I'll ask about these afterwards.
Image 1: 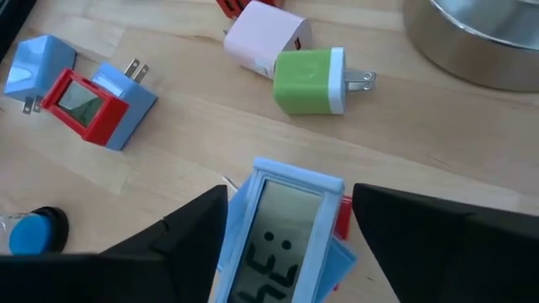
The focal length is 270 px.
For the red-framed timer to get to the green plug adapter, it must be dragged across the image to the right.
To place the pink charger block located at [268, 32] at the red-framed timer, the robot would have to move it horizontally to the left in the image.
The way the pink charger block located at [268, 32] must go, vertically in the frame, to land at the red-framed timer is down.
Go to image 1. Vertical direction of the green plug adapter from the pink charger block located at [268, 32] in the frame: down
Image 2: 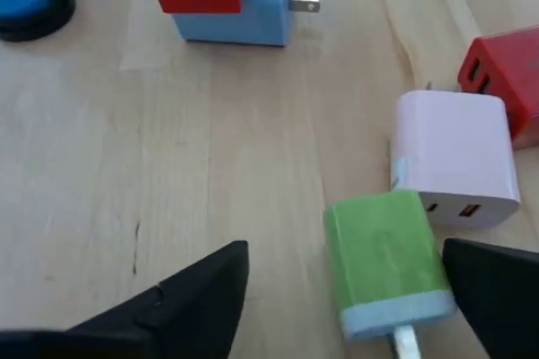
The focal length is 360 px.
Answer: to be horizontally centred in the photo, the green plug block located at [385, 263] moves left.
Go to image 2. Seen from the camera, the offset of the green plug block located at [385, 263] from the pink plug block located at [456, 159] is 1.1 inches left, 1.2 inches down and 0.8 inches back.
